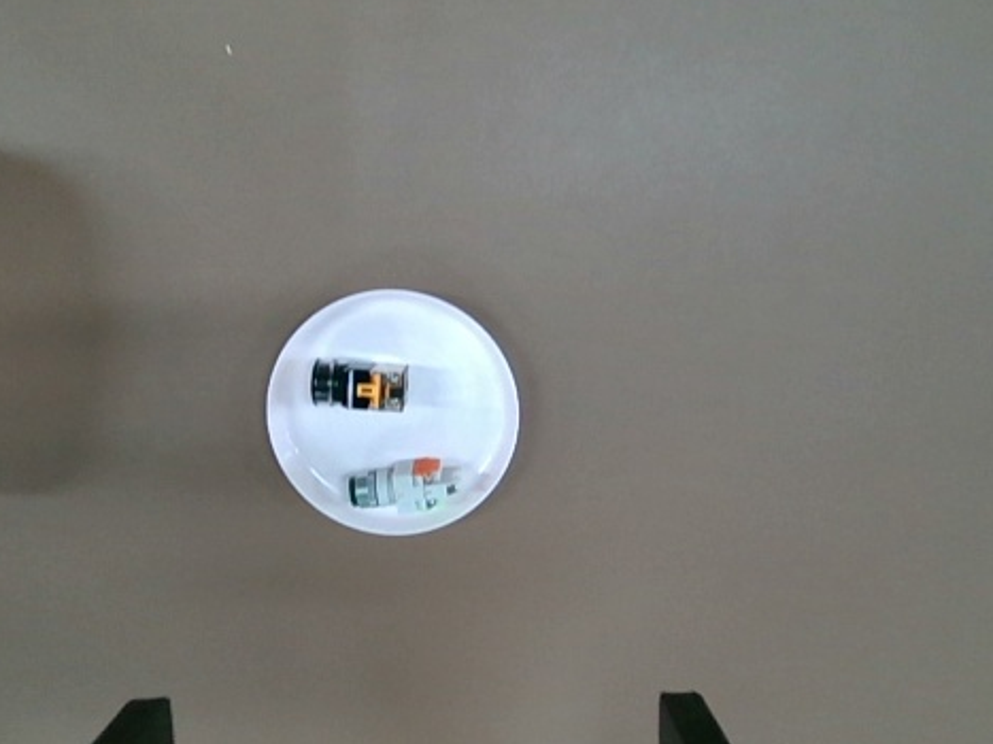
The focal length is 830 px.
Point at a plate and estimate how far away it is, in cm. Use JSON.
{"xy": [458, 417], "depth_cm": 61.2}
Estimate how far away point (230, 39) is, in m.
0.56
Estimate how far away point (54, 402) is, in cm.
61.9
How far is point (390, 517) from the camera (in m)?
0.62
